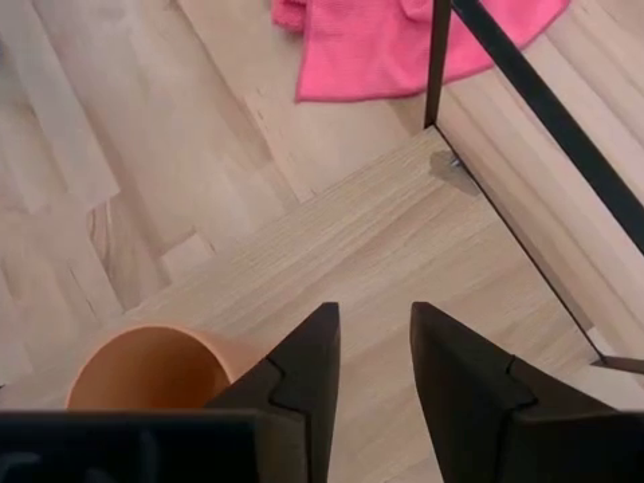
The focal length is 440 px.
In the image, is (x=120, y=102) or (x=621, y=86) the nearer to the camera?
(x=621, y=86)

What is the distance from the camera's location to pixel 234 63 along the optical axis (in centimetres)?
42.6

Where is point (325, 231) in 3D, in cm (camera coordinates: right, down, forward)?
(0.3, -0.7, 32.4)

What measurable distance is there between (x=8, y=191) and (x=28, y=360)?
170 millimetres

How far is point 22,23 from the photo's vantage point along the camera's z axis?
0.487m

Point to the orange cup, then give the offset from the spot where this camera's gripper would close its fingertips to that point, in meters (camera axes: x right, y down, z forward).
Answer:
(149,369), offset (-0.110, 0.051, 0.135)

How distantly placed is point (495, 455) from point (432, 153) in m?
0.283

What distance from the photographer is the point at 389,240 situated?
0.313m

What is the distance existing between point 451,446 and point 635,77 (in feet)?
1.317

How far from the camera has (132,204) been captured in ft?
1.356

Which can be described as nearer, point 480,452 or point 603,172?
point 480,452

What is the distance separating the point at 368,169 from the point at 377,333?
121mm

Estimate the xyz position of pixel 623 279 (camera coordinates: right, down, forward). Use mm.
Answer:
(230, 29, 319)

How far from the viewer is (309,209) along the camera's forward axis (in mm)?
330

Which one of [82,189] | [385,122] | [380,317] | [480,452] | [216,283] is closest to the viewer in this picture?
[480,452]

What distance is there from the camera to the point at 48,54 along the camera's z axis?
47.1 centimetres

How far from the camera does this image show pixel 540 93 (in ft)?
0.571

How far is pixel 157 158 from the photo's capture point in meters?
0.419
